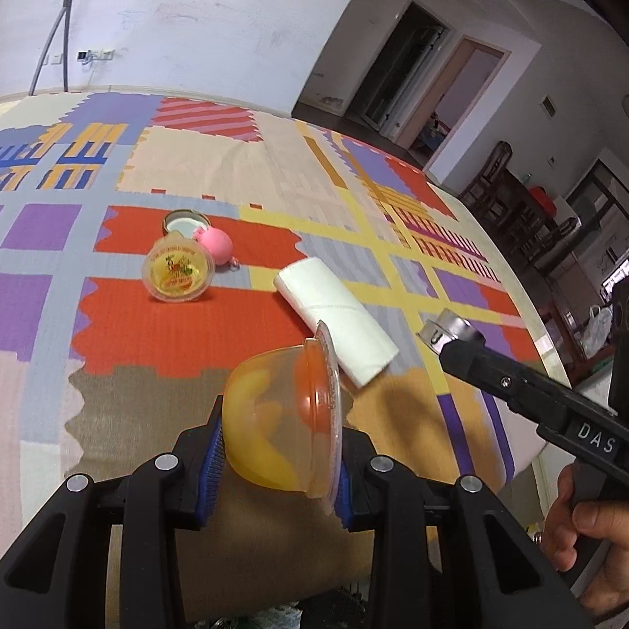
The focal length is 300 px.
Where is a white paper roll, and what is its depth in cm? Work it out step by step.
Position in the image: (334, 317)
Edge pixels: (292, 263), (381, 371)
Apparent size = sqrt((381 - 292)**2 + (371 - 263)**2) = 140 px
Actual size ~ 9.9 cm
Distance from the camera = focal length * actual size / apparent size = 300 * 9.9 / 140 = 21.2 cm
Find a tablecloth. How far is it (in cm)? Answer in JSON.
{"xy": [203, 331], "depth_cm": 19.4}
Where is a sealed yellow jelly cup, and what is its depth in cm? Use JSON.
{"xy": [285, 417], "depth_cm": 9.4}
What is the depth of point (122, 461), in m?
0.132
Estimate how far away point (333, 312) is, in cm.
20.6
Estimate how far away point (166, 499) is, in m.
0.066
